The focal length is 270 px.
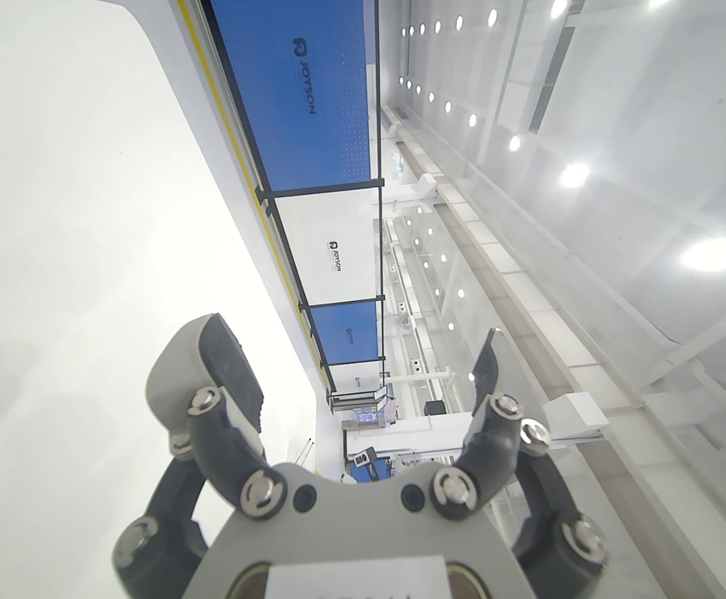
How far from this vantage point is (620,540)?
2.347 m

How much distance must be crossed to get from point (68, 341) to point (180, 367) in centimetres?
19.0

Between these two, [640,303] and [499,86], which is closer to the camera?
[640,303]

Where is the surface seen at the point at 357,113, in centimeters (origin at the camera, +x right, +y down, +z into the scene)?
(0.0, -138.4, 175.5)

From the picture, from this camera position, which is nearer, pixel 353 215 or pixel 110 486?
pixel 110 486

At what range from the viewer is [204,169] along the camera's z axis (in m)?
0.374

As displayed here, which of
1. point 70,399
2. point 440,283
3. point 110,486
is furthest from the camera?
point 440,283

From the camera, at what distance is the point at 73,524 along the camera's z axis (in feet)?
0.566

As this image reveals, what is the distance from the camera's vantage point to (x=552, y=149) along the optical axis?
10.245 feet

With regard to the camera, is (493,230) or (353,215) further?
(493,230)

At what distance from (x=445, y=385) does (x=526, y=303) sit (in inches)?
94.31

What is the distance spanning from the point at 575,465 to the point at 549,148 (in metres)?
3.870

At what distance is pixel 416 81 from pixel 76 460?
823.9 cm

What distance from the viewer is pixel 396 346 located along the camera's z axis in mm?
5505

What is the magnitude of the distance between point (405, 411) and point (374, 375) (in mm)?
1429

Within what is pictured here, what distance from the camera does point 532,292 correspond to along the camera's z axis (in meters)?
3.649

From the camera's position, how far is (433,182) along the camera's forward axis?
5.251 m

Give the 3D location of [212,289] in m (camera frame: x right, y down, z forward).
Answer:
(-0.213, -0.036, 0.376)

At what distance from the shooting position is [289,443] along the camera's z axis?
2.240 ft

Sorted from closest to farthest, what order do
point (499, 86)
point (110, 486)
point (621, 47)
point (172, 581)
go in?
point (172, 581) → point (110, 486) → point (621, 47) → point (499, 86)

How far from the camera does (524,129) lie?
345.6 centimetres

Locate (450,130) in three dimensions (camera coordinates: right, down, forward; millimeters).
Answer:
(1868, -3698, 5120)

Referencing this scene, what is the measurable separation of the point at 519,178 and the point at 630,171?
1.515 m
